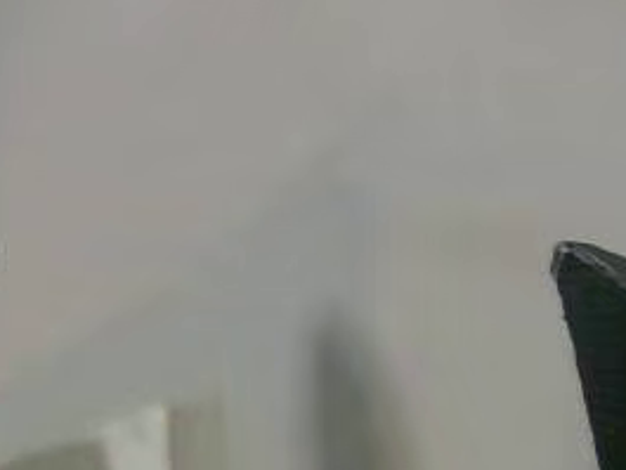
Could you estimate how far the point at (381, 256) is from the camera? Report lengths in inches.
That's 6.9 in.

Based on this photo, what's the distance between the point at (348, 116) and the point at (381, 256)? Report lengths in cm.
3.3 cm or so.

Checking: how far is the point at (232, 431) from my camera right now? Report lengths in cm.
About 19.1 cm.

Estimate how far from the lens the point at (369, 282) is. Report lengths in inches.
The point at (369, 282) sits about 7.0 in away.

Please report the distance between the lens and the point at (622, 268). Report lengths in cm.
That's 10.6 cm.

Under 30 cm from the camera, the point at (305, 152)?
Yes

